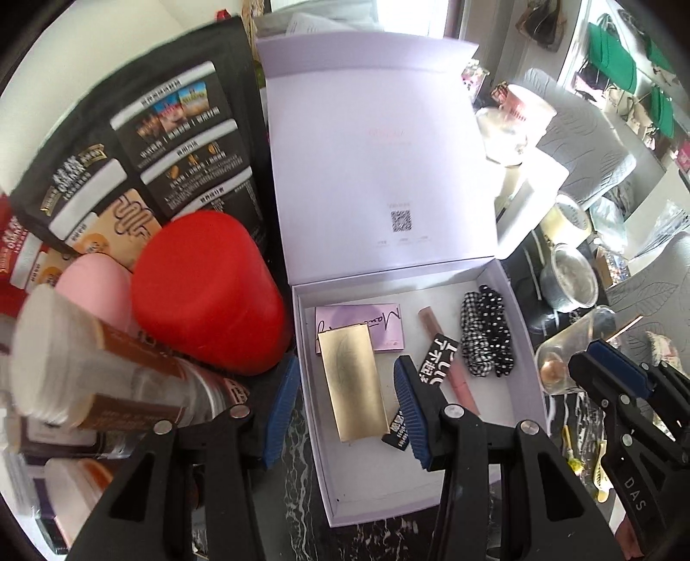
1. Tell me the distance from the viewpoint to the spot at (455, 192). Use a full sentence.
The camera is separated from the spot at (455, 192) by 9.4 inches.
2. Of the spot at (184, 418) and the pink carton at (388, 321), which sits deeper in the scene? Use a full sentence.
Out of the spot at (184, 418) and the pink carton at (388, 321), the one further from the camera is the pink carton at (388, 321).
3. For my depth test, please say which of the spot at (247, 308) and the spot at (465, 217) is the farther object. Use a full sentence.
Ranking the spot at (247, 308) and the spot at (465, 217) by depth, the farther comes out as the spot at (465, 217).
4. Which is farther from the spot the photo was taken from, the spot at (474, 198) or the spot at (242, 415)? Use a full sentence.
Of the two, the spot at (474, 198) and the spot at (242, 415), the farther is the spot at (474, 198).
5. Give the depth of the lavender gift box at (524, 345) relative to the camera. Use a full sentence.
From the look of it, the lavender gift box at (524, 345) is 8.8 inches from the camera.
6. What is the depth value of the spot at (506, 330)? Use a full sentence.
The distance from the camera to the spot at (506, 330) is 9.4 inches.
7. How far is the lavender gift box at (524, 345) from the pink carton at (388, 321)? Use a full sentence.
A string stretched from the lavender gift box at (524, 345) to the pink carton at (388, 321) would measure 5.9 inches.
